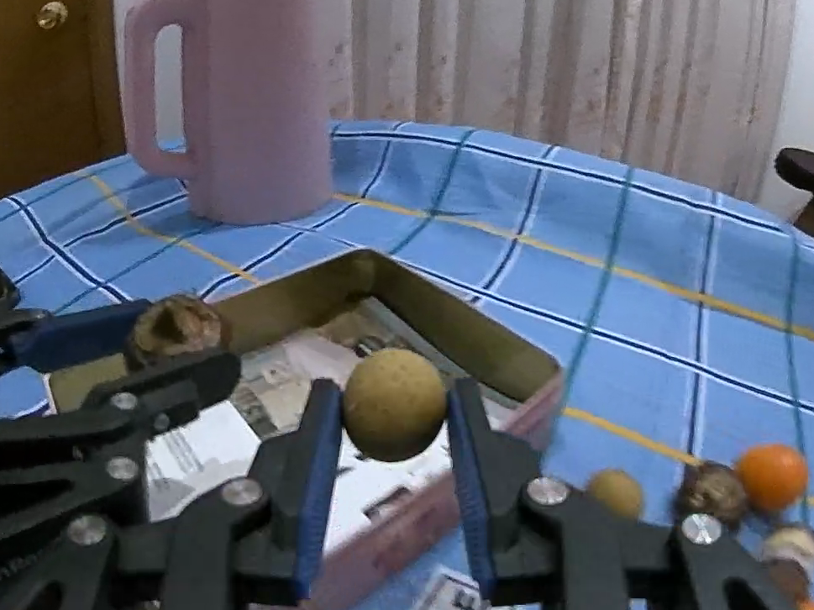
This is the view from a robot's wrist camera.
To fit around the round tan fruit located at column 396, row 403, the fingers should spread 2.3 centimeters.
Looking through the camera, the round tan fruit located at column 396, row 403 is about 11.0 centimeters away.
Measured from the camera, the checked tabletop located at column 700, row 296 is 33.2 centimeters away.
